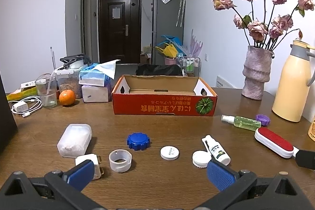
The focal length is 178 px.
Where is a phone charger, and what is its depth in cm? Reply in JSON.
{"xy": [23, 108], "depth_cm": 54.0}
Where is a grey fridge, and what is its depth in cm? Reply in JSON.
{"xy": [167, 26], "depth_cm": 282.6}
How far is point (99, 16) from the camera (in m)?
4.036
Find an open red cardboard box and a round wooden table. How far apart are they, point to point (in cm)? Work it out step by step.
Open red cardboard box: pixel (164, 99), depth ~ 52.0 cm
Round wooden table: pixel (166, 123), depth ~ 50.8 cm
Difference in the image plane ~ 6.9 cm
Depth difference = 52.0 - 50.8 = 1.2 cm
Distance = sqrt(difference in the image plane**2 + depth difference**2) = sqrt(6.9**2 + 1.2**2) = 7.0 cm
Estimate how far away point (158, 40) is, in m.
2.902
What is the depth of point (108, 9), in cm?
397.0
